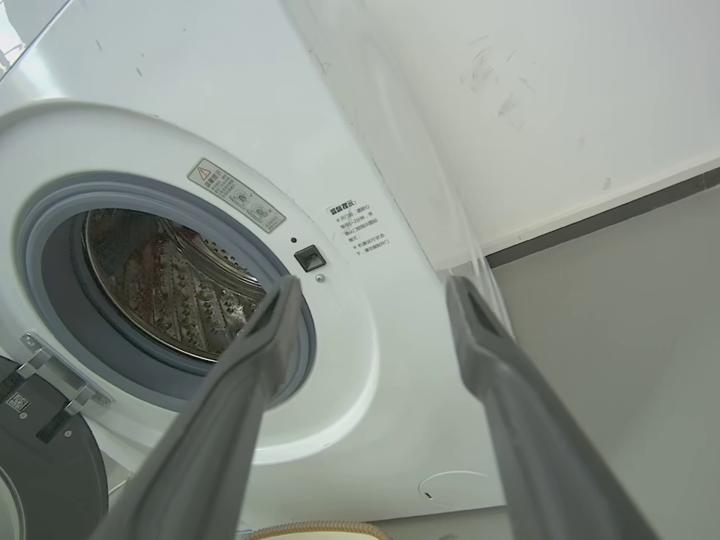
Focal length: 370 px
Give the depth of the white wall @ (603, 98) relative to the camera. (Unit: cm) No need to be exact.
Somewhere near 72 cm.
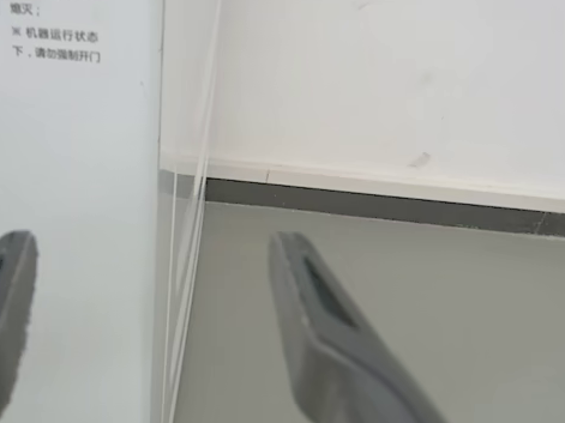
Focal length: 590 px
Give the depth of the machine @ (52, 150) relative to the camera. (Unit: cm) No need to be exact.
Somewhere near 20 cm.
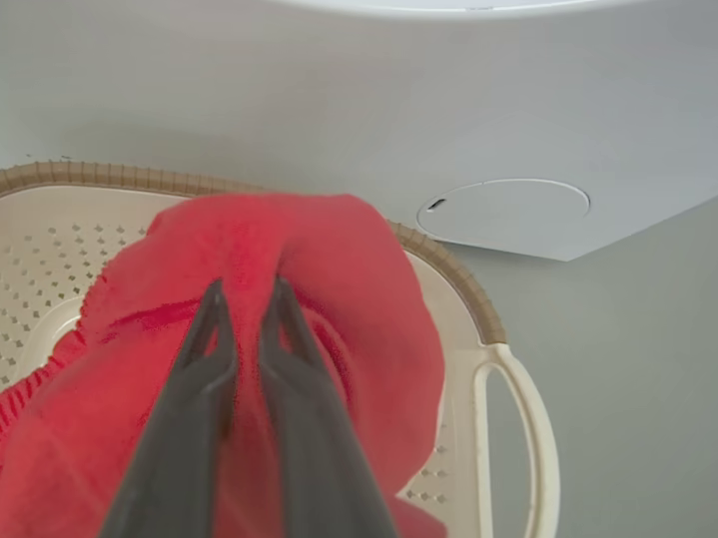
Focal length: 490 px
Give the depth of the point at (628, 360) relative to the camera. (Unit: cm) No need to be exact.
Somewhere near 49 cm.
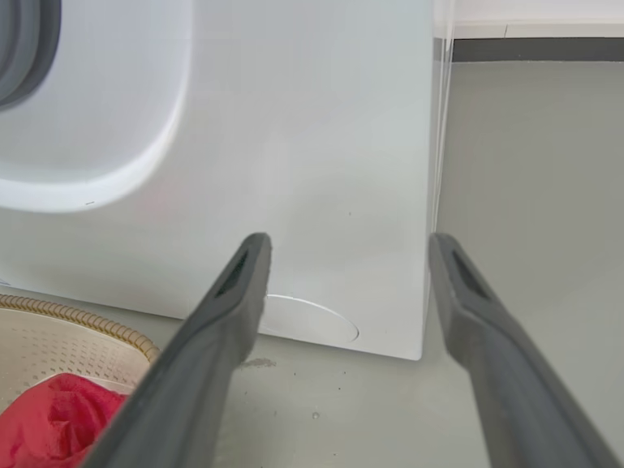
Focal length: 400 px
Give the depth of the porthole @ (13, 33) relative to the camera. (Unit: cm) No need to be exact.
Somewhere near 20 cm.
